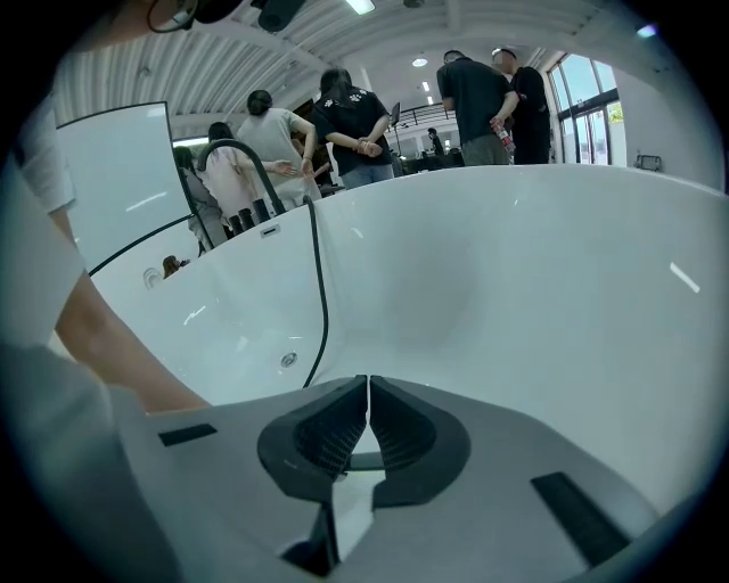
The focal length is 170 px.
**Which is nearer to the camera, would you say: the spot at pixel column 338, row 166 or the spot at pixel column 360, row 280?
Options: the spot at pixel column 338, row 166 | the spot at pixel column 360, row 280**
the spot at pixel column 360, row 280

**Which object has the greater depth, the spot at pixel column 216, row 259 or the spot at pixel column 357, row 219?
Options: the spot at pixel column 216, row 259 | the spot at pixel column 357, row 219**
the spot at pixel column 216, row 259

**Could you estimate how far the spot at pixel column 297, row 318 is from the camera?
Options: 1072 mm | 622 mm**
622 mm

